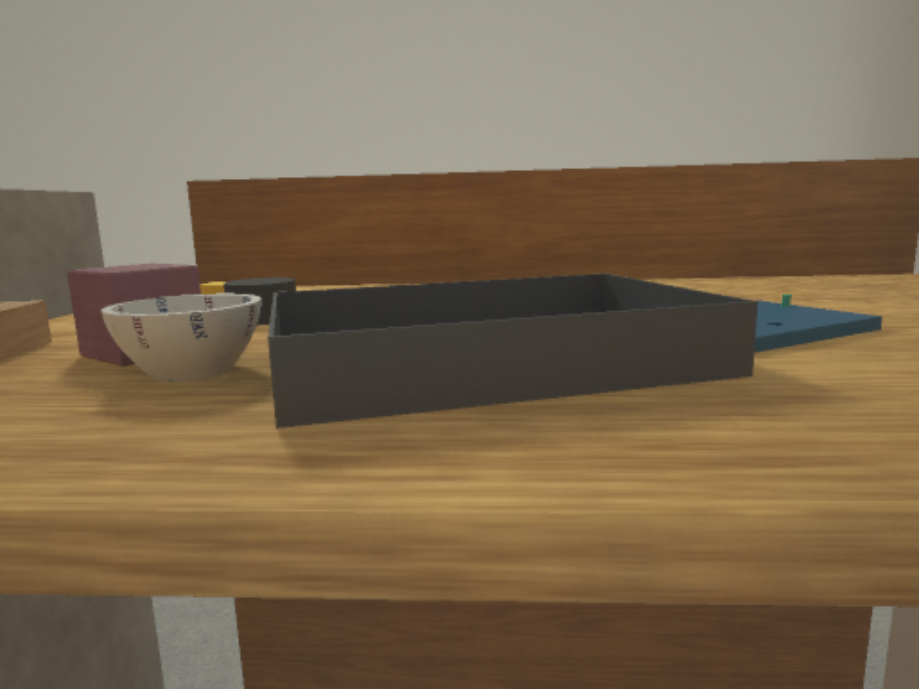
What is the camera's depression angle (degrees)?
12
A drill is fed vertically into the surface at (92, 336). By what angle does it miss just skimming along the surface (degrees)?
0
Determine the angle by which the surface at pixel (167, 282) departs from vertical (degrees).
0
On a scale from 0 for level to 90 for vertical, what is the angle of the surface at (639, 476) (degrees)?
0
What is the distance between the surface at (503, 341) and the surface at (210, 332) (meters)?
0.159
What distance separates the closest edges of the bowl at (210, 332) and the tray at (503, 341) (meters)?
0.007
